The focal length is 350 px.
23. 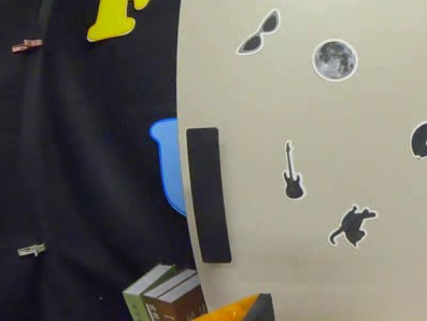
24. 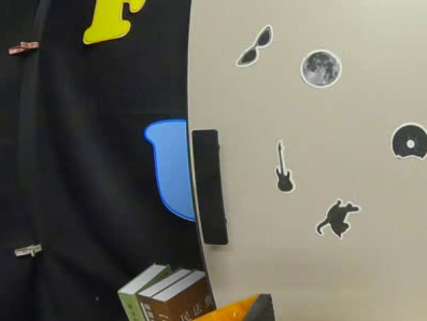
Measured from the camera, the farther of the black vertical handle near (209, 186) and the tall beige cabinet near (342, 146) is the black vertical handle.
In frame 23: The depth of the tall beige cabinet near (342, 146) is 26.9 cm.
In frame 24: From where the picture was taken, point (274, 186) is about 32.5 cm away.
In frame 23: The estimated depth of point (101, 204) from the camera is 79.7 cm.
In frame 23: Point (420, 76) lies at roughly 24.9 cm from the camera.
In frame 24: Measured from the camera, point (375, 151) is 28.6 cm away.
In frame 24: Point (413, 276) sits 28.0 cm from the camera.
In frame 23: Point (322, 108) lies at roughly 27.1 cm from the camera.
